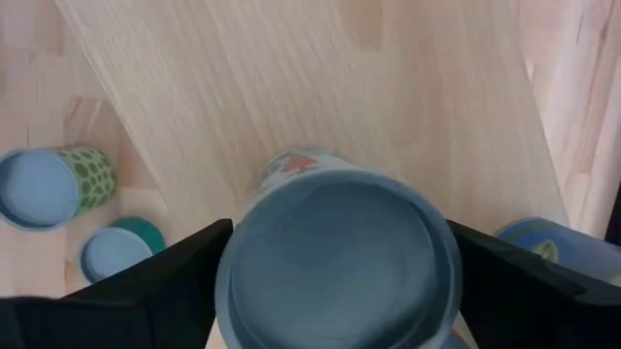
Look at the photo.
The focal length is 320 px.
the grey lid at (40,193) sideways distance from gripper	21.7 centimeters to the left
the green-spotted can at (59,182) horizontal offset from tool tip	20.1 centimeters to the left
end effector to the grey lid at (40,193) axial	12.3 centimeters
